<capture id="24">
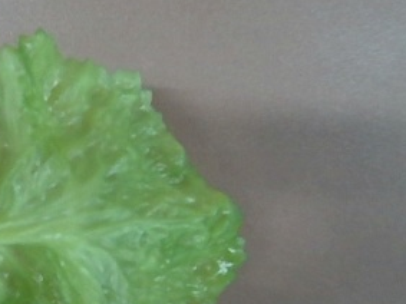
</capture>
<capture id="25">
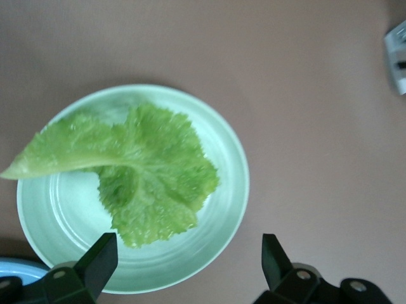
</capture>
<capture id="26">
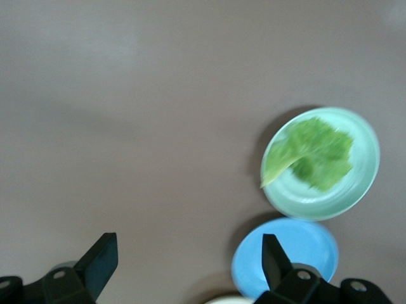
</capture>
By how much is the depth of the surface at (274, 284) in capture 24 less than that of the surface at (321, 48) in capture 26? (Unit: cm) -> 14
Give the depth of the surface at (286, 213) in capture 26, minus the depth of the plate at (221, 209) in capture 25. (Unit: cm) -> 19
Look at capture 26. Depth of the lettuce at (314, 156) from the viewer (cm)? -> 41
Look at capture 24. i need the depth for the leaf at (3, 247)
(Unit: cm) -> 13
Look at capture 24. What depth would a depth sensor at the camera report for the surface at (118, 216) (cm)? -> 14
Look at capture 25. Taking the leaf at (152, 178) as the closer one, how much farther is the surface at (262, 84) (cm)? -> 4
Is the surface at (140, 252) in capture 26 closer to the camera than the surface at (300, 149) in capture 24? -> No.
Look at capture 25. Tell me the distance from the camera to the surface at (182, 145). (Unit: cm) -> 23
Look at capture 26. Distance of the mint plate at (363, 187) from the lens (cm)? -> 43
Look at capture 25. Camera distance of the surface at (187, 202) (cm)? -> 24
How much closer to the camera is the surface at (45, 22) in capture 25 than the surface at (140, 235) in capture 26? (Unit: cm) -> 28
